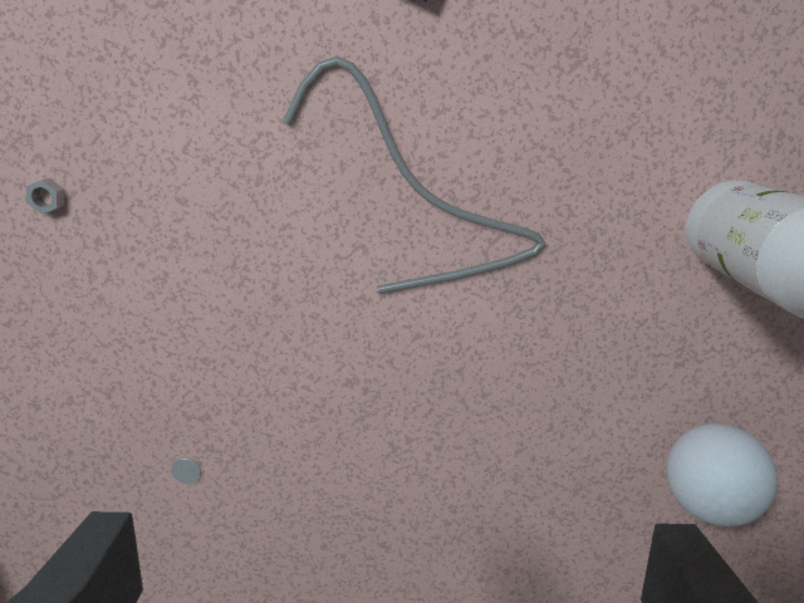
[INFO] pre-approach TCP alignment for the nut (centimetres; use signs: + is left and up): (19.6, 2.5)
[INFO] L/R of the coin w.r.t. gripper: left
[INFO] gripper-frame offset to the bottle (centimetres; use signs: + is left and up and forward): (-15.6, 2.1, 17.4)
